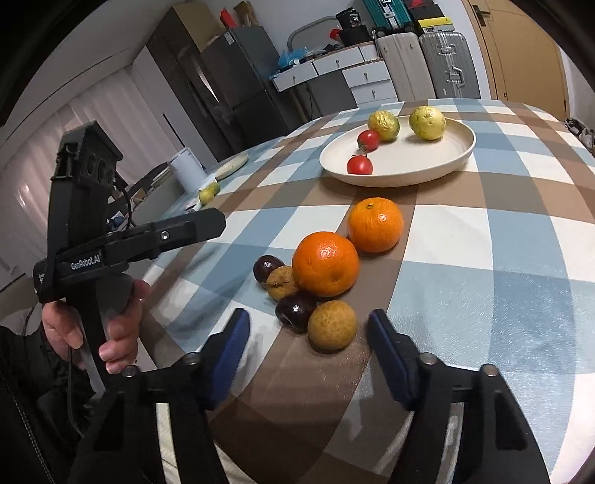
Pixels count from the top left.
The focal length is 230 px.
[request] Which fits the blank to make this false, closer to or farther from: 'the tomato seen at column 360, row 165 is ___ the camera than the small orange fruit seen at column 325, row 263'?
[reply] closer to
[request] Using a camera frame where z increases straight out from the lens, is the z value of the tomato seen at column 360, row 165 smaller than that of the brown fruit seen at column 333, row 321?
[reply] no
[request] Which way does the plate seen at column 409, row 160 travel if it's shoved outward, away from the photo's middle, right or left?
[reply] right
